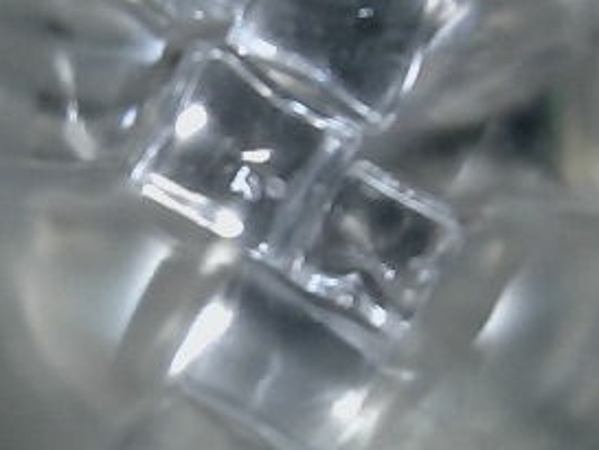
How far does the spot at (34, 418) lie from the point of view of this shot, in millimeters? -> The depth is 154 millimeters.
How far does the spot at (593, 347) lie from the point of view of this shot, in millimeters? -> The depth is 170 millimeters.
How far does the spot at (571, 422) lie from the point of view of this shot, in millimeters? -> The depth is 163 millimeters.
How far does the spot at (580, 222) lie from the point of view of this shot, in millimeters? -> The depth is 178 millimeters.
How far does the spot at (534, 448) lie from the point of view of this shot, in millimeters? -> The depth is 161 millimeters.
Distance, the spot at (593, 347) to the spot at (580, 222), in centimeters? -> I get 2.2 centimeters.
